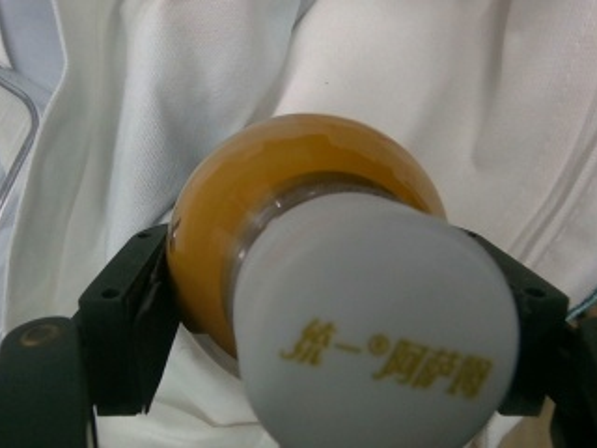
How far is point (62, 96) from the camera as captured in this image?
119 millimetres

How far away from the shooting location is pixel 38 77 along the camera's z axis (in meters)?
0.18

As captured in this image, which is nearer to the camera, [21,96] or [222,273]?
[222,273]

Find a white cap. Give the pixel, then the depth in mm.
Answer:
[374,323], 52 mm

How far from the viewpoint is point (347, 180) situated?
7.9 centimetres

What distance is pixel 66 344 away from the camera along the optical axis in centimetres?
6.1

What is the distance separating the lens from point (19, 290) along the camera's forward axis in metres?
0.13

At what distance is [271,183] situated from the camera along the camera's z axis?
0.07m

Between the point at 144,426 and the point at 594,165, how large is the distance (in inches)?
8.39

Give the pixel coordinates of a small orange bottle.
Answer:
(305, 208)

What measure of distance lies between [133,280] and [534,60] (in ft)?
0.61

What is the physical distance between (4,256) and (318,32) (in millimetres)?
196

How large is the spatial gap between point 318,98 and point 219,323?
155 millimetres

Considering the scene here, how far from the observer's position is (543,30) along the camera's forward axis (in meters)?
0.17

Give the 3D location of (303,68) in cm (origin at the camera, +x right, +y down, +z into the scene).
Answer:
(0.2, -7.8, 20.3)

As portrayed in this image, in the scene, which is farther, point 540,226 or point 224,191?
point 540,226

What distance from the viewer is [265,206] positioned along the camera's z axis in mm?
73

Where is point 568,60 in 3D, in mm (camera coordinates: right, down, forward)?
(105, -64, 169)

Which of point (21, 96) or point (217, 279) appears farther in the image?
point (21, 96)
